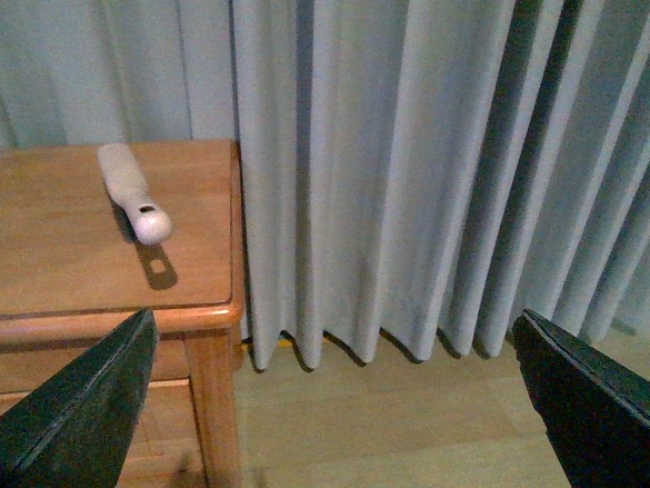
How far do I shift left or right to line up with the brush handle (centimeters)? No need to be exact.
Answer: Looks like 18 cm to the left.
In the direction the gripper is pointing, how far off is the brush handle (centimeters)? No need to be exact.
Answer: Still 34 cm.
